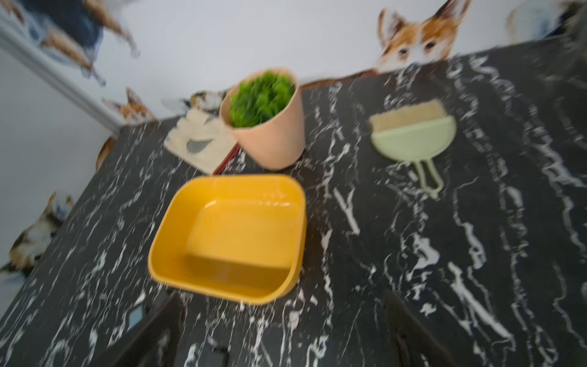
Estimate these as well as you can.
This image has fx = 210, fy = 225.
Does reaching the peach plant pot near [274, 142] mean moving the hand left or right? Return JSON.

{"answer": "left"}

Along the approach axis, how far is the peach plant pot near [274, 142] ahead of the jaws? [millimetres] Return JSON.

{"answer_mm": 252}

